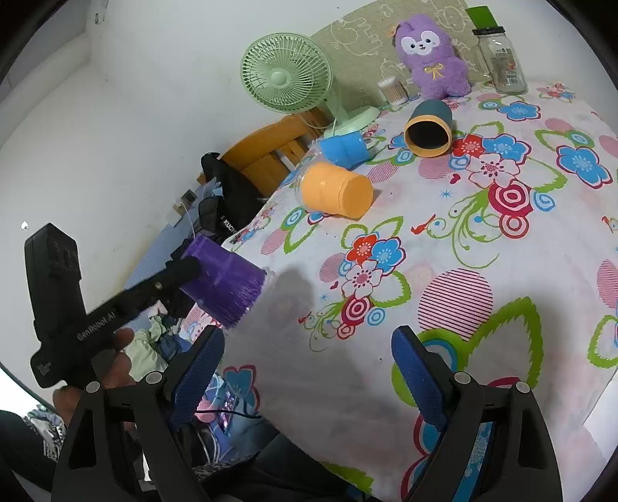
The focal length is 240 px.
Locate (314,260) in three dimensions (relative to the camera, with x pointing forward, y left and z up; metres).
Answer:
(0.283, -0.009, 0.004)

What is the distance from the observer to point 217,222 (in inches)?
40.31

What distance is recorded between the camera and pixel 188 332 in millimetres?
379

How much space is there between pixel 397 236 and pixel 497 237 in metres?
0.101

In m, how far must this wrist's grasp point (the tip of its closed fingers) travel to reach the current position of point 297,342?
0.096

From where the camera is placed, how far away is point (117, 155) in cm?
93.2

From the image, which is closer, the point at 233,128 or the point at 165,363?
the point at 233,128

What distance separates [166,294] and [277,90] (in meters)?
0.500

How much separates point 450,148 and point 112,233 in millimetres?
1476

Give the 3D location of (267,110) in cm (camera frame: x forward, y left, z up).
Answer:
(72.4, 14.5, 55.8)

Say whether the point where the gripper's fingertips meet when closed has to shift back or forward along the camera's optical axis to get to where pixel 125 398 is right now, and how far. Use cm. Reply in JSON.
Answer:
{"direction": "back", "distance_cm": 7.6}

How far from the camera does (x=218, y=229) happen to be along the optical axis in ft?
3.470

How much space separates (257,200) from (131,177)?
2.611 feet

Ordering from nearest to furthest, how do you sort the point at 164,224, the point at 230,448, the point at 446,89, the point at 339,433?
the point at 339,433
the point at 446,89
the point at 230,448
the point at 164,224

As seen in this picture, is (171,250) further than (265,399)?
Yes

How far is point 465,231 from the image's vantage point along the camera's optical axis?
17.4 cm

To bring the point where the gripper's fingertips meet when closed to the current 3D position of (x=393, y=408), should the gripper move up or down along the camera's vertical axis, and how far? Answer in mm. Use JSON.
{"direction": "down", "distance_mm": 59}

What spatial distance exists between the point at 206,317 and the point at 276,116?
0.727 meters

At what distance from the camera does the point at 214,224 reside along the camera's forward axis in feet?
3.405

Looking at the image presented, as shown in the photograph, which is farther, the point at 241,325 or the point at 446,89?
the point at 446,89

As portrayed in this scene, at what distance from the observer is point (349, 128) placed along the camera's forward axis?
1.665ft

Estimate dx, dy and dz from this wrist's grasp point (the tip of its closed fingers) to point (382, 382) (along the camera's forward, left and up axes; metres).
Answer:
(0.016, -0.051, -0.046)

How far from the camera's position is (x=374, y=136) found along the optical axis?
1.393 ft

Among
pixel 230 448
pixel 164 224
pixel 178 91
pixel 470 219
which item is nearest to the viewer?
pixel 470 219

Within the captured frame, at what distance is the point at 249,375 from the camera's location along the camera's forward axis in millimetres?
225

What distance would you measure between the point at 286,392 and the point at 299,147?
0.808 m

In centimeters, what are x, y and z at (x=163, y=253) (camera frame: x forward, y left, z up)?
(120.2, 83.6, 5.9)
